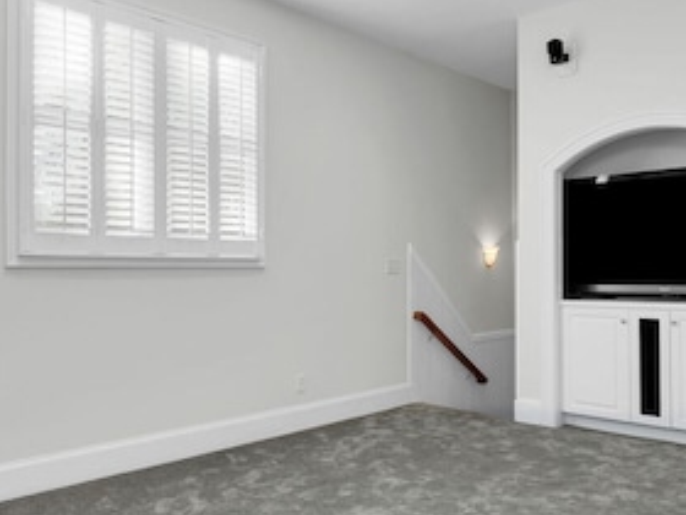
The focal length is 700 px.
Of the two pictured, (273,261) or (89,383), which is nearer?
(89,383)

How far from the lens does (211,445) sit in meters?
4.48

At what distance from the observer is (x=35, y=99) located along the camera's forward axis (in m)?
3.65

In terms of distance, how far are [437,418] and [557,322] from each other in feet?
3.80

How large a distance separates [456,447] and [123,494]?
211 cm

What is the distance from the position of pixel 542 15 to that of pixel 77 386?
419cm

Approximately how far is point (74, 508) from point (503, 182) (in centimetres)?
547

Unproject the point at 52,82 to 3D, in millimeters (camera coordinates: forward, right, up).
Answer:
(3728, -1596, 959)

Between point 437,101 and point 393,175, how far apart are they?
3.47ft

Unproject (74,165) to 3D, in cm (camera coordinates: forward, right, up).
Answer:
(380, -150, 51)

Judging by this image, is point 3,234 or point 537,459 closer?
point 3,234

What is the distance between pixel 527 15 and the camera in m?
5.38

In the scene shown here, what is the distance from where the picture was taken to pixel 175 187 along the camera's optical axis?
4.30 metres

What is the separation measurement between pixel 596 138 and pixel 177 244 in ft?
9.89

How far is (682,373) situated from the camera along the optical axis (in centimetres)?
476

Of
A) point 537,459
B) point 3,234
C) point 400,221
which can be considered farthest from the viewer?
point 400,221

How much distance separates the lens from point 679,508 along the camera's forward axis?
345cm

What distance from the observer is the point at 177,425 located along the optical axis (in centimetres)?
433

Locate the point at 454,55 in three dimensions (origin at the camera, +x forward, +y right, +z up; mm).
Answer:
(6359, 990, 1826)

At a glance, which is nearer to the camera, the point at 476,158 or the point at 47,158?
the point at 47,158

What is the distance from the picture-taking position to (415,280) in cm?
617

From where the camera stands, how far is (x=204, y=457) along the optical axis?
435 centimetres

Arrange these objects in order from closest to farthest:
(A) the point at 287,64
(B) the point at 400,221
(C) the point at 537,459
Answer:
(C) the point at 537,459
(A) the point at 287,64
(B) the point at 400,221
